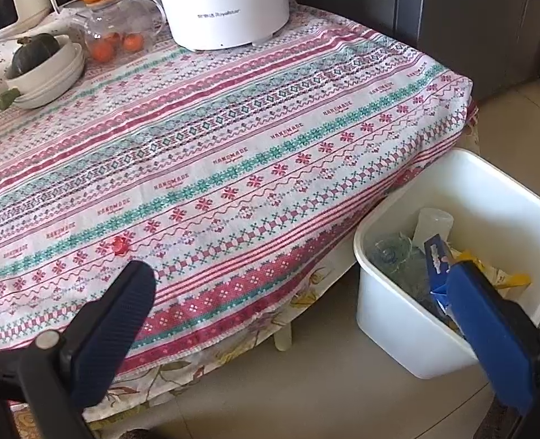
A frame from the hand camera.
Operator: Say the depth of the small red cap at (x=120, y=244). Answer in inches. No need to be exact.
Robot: roughly 13 in
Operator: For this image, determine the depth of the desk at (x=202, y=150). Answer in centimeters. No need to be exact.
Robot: roughly 39 cm
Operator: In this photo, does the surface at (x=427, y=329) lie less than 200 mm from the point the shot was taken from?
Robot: nope
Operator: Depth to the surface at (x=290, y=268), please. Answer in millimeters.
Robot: roughly 303 mm
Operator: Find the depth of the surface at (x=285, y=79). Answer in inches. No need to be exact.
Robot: roughly 18 in
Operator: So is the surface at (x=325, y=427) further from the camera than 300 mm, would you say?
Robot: yep
